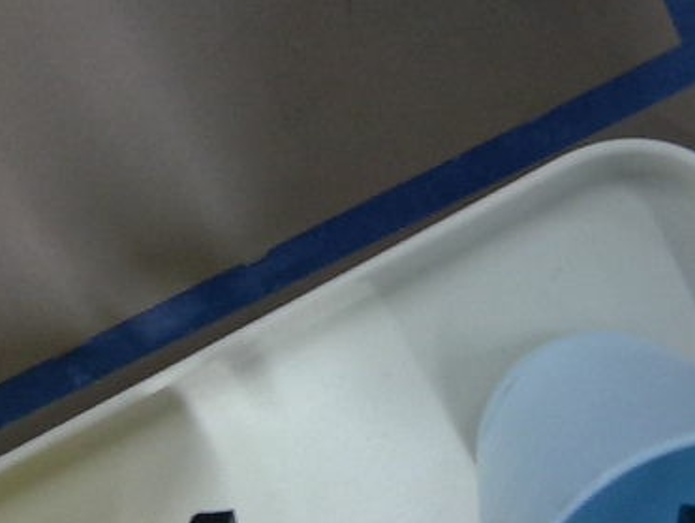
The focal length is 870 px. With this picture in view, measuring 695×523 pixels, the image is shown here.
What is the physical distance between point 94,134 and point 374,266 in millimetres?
72

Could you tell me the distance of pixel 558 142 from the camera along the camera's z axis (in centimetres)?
20.6

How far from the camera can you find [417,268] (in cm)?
20.9

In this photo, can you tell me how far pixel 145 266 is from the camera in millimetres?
210

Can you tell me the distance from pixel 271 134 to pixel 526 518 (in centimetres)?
10.2

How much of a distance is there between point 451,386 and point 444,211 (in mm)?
44

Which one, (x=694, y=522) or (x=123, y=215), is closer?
(x=694, y=522)

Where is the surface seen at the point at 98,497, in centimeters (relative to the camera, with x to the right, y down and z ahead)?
(-6.1, 5.8, 22.0)

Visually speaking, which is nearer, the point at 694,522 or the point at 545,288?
the point at 694,522

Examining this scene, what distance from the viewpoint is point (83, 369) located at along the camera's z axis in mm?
216

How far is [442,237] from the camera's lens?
207 mm

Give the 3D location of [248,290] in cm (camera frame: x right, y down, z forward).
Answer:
(-2.4, 0.7, 21.3)

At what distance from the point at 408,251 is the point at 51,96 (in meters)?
0.090

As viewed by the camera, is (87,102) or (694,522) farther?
(87,102)

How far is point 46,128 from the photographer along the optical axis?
0.203 meters

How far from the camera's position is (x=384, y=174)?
0.679 ft

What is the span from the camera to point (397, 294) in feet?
0.690

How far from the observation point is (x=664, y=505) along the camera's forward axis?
0.214m

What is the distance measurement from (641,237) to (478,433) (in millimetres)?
63

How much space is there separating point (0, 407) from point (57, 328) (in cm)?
2.5

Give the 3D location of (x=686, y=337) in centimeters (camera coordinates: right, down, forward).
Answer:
(8.4, 1.9, 21.4)
